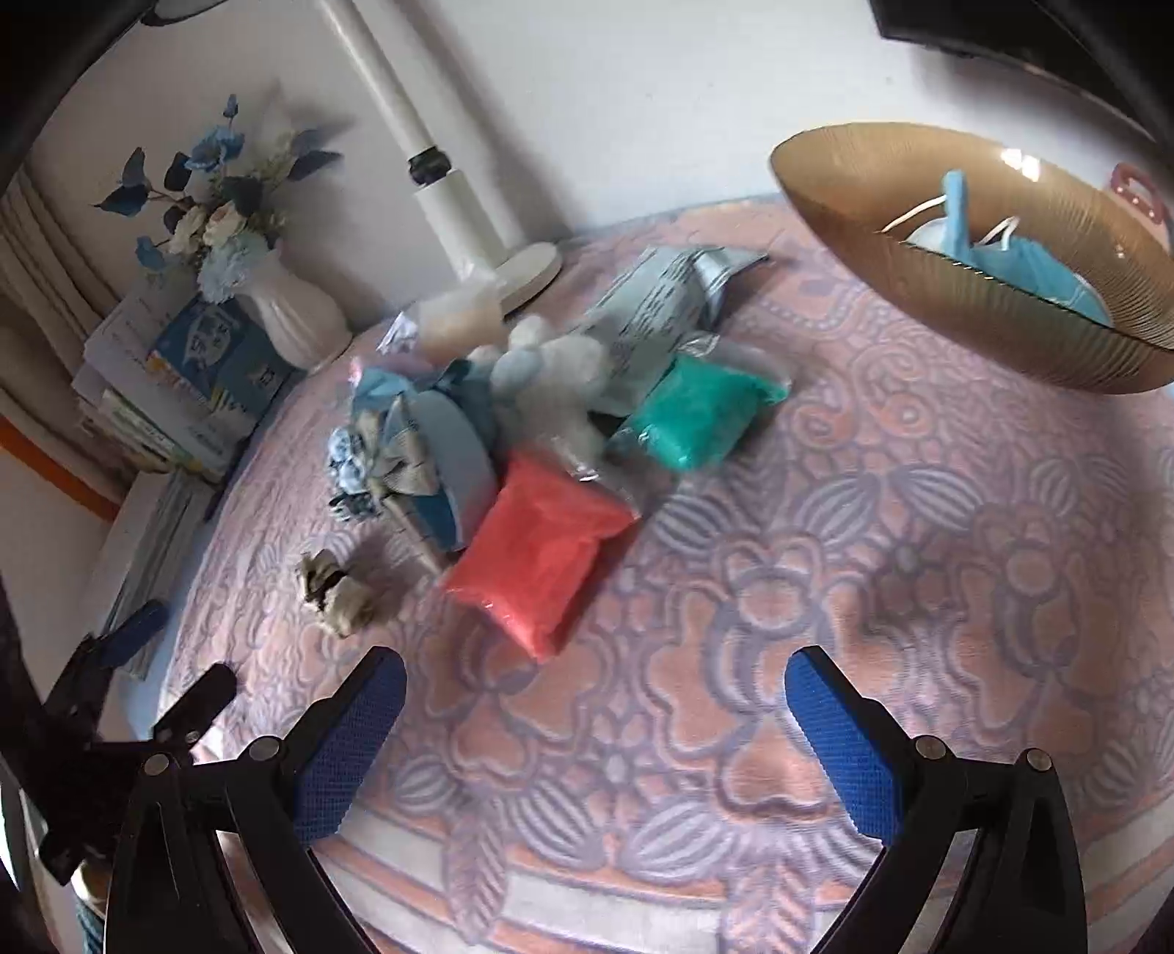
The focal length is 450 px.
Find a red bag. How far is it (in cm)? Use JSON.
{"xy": [527, 561], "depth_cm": 15.4}
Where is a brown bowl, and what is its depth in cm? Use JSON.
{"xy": [853, 177], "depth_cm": 19.5}
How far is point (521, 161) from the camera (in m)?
0.315
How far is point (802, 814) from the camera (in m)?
0.098
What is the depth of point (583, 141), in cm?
29.5
